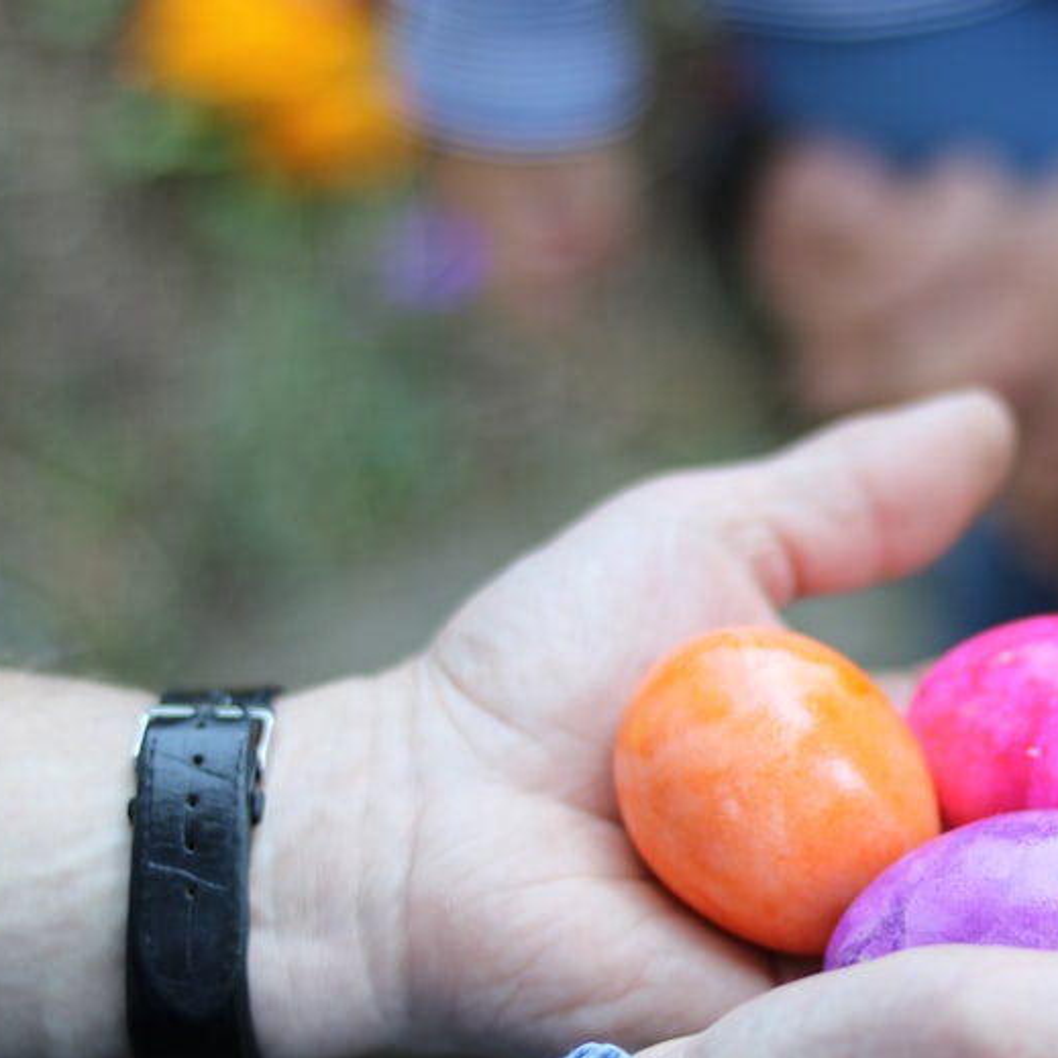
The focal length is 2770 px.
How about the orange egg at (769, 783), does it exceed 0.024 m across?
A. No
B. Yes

B

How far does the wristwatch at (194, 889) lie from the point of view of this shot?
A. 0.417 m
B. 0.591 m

A

